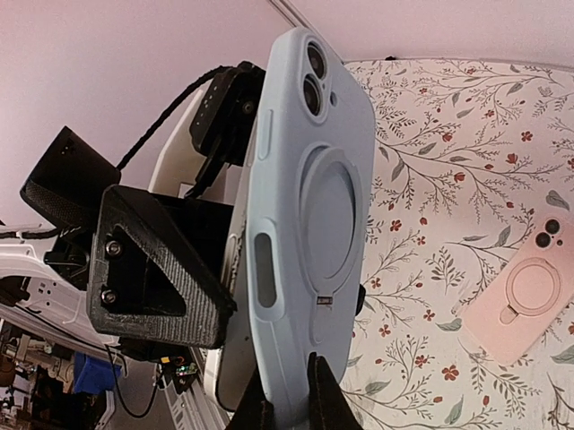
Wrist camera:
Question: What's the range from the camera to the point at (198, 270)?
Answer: 3.6in.

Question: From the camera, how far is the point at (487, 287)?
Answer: 10.3in.

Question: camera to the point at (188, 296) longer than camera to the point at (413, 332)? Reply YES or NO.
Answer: NO.

